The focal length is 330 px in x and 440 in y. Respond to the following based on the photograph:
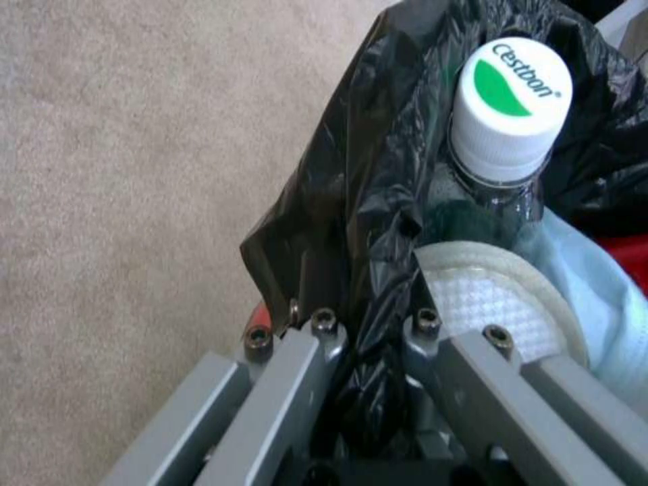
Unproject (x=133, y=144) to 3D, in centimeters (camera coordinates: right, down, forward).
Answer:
(-26.4, -10.1, 45.4)

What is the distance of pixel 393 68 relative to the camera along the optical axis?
0.10m

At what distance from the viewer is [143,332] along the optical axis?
0.41m

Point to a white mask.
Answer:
(499,304)

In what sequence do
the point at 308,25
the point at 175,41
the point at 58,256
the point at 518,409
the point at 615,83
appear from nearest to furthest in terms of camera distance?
the point at 518,409 < the point at 615,83 < the point at 58,256 < the point at 175,41 < the point at 308,25

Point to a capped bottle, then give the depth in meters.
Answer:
[509,109], 0.108 meters

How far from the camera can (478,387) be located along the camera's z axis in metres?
0.07

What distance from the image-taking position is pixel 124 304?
402mm

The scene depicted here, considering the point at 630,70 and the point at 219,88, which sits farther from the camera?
the point at 219,88

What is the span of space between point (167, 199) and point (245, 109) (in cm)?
19.9

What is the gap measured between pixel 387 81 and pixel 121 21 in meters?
0.54

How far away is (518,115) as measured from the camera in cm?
10.8

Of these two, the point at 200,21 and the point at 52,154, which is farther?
the point at 200,21

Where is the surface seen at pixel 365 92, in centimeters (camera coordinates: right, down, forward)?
(1.3, -3.6, 10.7)

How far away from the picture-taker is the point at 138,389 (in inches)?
15.31

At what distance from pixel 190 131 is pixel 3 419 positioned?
34.0 centimetres

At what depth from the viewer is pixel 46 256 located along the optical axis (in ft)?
1.20

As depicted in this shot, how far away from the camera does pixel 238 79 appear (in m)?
0.60

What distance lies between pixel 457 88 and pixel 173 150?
18.37 inches
